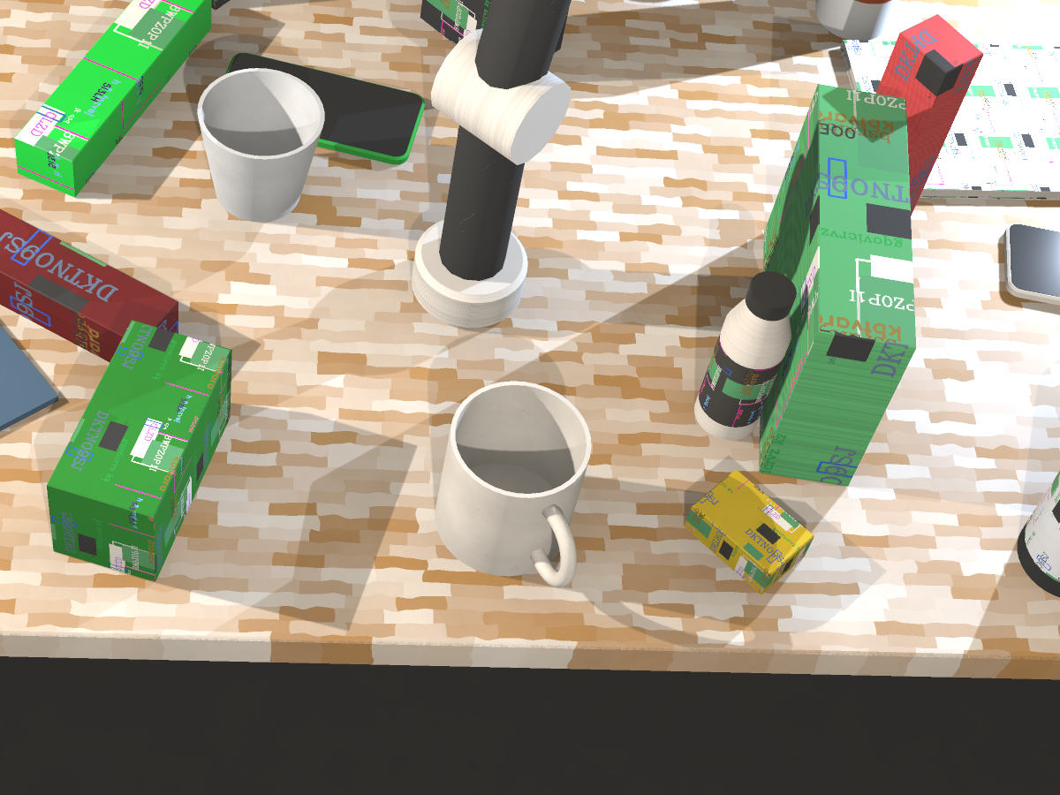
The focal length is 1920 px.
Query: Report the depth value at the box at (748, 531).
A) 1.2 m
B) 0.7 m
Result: A) 1.2 m
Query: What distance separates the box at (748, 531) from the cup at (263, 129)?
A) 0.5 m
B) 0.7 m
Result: A) 0.5 m
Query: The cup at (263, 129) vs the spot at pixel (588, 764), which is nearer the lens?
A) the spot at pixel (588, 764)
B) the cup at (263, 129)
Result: B) the cup at (263, 129)
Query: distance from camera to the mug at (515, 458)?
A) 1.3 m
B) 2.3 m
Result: A) 1.3 m
